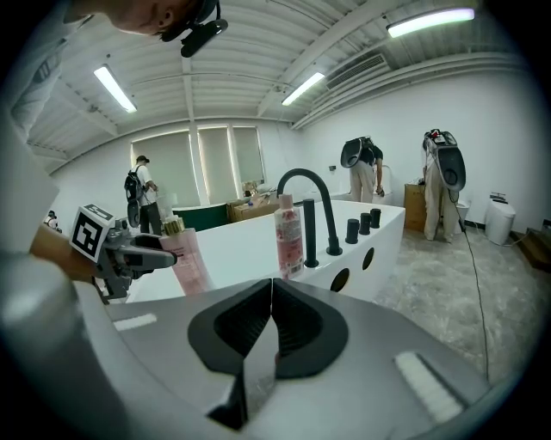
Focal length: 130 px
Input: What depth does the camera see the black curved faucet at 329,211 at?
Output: approx. 1.1 feet
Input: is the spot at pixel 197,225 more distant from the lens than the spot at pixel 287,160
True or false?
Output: false
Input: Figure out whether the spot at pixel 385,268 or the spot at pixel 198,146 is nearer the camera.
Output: the spot at pixel 385,268
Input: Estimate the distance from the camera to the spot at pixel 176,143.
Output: approx. 7.6 feet
